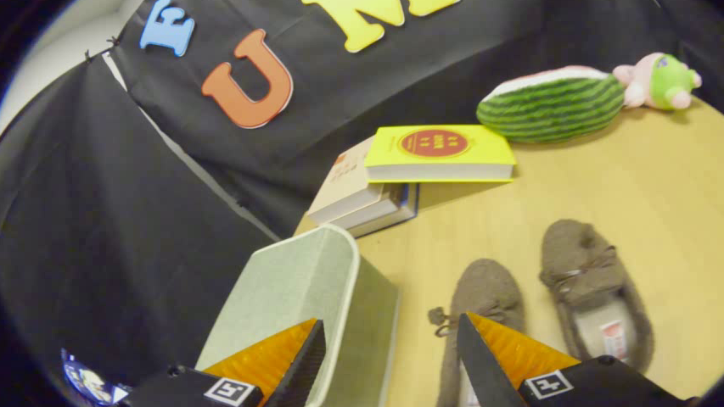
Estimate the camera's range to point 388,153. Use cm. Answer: 50 cm
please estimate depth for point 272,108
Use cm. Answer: 81 cm
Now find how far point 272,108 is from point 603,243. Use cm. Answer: 90 cm
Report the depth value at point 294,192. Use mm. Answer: 993 mm
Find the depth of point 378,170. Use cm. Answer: 49 cm
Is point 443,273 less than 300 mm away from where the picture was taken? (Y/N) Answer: N
